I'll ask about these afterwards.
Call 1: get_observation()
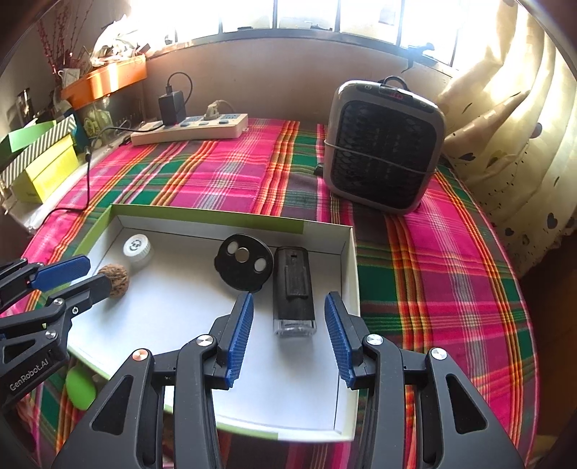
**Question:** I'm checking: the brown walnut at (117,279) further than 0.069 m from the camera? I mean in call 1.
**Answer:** Yes

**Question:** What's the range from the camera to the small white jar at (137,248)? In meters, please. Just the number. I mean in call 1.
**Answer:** 0.162

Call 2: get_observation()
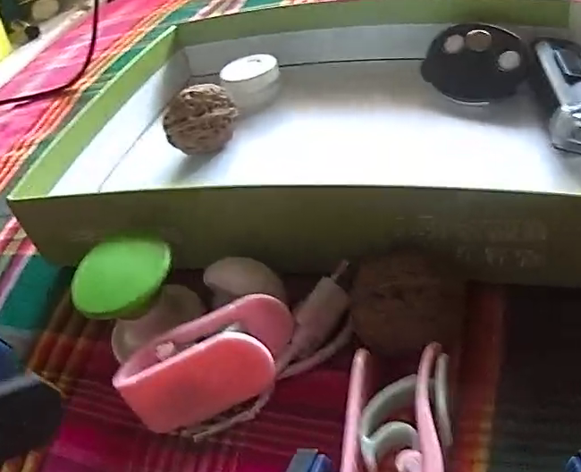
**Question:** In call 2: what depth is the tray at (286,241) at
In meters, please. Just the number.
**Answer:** 0.160

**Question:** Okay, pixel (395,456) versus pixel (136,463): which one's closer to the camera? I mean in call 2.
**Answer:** pixel (395,456)

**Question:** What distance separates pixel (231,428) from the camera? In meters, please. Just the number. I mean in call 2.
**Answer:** 0.141

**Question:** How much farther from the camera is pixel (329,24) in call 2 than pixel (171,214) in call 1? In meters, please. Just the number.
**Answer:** 0.080

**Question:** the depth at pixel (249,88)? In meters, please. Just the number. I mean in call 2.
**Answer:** 0.245

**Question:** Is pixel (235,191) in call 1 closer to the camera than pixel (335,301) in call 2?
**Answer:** No

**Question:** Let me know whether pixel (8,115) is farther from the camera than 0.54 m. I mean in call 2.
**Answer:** No

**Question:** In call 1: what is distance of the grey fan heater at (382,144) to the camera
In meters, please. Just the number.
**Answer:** 0.179

